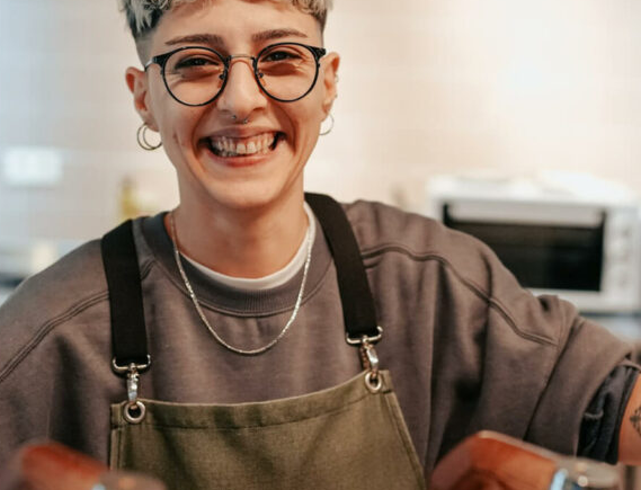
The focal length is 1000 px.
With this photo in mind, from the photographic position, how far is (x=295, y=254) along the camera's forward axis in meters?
1.39

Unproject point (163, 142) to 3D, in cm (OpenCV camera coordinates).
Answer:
(-21, -14, 132)

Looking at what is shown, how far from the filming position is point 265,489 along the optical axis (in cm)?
125

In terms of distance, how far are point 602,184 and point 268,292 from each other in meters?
2.05

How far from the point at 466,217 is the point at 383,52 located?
70cm

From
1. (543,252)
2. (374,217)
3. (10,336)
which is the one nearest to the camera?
(10,336)

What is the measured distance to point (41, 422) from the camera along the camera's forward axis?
1.23 m

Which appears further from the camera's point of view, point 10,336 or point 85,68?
point 85,68

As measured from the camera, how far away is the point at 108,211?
331 centimetres

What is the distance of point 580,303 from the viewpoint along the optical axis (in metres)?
2.89

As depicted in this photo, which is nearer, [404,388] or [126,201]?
[404,388]

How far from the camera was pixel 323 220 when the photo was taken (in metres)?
1.45

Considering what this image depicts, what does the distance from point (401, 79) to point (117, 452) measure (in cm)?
220

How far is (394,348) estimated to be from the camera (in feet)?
4.52

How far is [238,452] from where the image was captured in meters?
1.25

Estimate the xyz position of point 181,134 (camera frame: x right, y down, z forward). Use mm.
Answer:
(-177, -141, 1268)

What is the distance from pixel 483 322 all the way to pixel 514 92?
6.55 ft

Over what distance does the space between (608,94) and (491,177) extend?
1.76 ft

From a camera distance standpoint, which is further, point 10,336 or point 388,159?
point 388,159

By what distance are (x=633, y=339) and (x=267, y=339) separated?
5.35 feet

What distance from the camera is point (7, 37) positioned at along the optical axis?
322 cm

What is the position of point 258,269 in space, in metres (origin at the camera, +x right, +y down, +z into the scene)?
(-0.08, 0.03, 1.36)

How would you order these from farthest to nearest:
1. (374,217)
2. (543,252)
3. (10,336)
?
(543,252), (374,217), (10,336)
